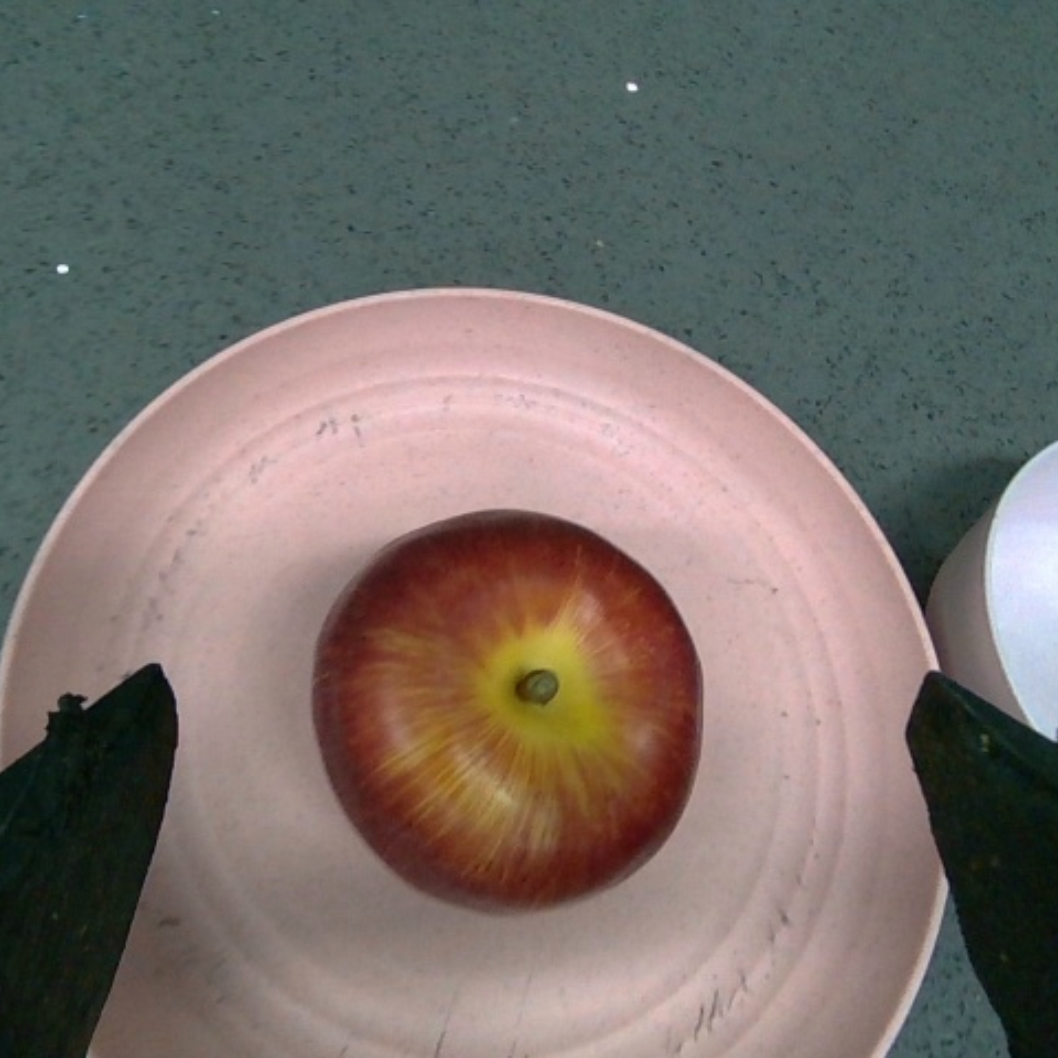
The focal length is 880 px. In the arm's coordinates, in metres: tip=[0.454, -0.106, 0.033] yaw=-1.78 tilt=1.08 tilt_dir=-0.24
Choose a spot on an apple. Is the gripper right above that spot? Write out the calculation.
Apple: at (510, 684)
Spot straight below the gripper: (481, 824)
Offset right in the image ≈ 0.003 m
Offset up in the image ≈ 0.022 m
Image right, in the arm's axes = (cos(yaw), sin(yaw)) = (cos(-1.78), sin(-1.78)) = (-0.208, -0.978)
Image up, in the arm's axes = (-sin(yaw), cos(yaw)) = (0.978, -0.208)
Move = offset right × image right + offset up × image up = 0.003 × (-0.208, -0.978) + 0.022 × (0.978, -0.208) = (0.021, -0.008) m
Target = tip + move = (0.454, -0.106) + (0.021, -0.008) = (0.475, -0.114) m
Length of the move = √(0.021² + (-0.008)²) = 0.022 m
Lined up (within 0.02 m)? 0.022 ≥ 0.02, so no
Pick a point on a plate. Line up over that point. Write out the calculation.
Plate: at (369, 419)
Spot straight below the gripper: (481, 824)
Offset right in the image ≈ -0.026 m
Offset up in the image ≈ 0.119 m
Image right, in the arm's axes = (cos(yaw), sin(yaw)) = (cos(-1.78), sin(-1.78)) = (-0.208, -0.978)
Image up, in the arm's axes = (-sin(yaw), cos(yaw)) = (0.978, -0.208)
Move = offset right × image right + offset up × image up = -0.026 × (-0.208, -0.978) + 0.119 × (0.978, -0.208) = (0.122, 0.001) m
Target = tip + move = (0.454, -0.106) + (0.122, 0.001) = (0.576, -0.105) m
Length of the move = √(0.122² + 0.001²) = 0.122 m
Lined up to begin with (within 0.02 m)? 0.122 ≥ 0.02, so no
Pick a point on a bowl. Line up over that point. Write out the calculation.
Bowl: at (1043, 600)
Spot straight below the gripper: (481, 824)
Offset right in the image ≈ 0.176 m
Offset up in the image ≈ 0.087 m
Image right, in the arm's axes = (cos(yaw), sin(yaw)) = (cos(-1.78), sin(-1.78)) = (-0.208, -0.978)
Image up, in the arm's axes = (-sin(yaw), cos(yaw)) = (0.978, -0.208)
Move = offset right × image right + offset up × image up = 0.176 × (-0.208, -0.978) + 0.087 × (0.978, -0.208) = (0.048, -0.190) m
Target = tip + move = (0.454, -0.106) + (0.048, -0.190) = (0.502, -0.296) m
Length of the move = √(0.048² + (-0.190)²) = 0.196 m
Lined up to begin with (within 0.02 m)? 0.196 ≥ 0.02, so no
